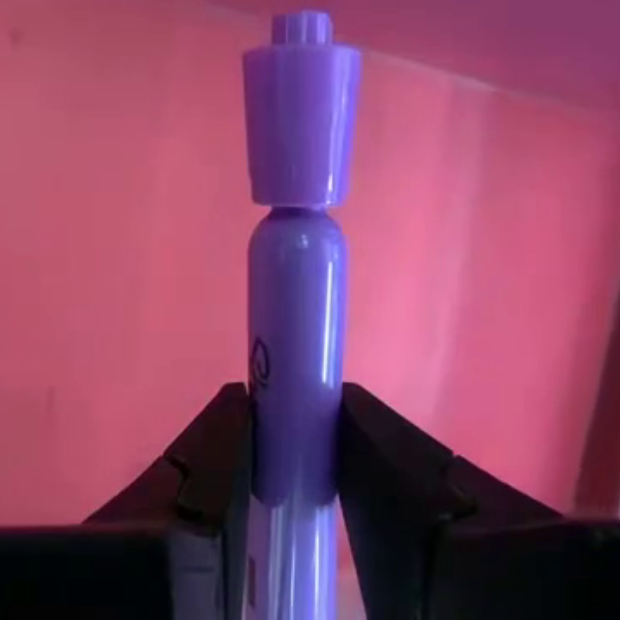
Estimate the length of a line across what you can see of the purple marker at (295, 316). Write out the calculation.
Physical span ≈ 1.5 cm
Edge pixels: (250, 316), (343, 316)
Apparent span = 343 - 250 = 93 px
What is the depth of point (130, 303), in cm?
15.0
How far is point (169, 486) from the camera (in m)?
0.066
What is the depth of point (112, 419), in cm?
15.4
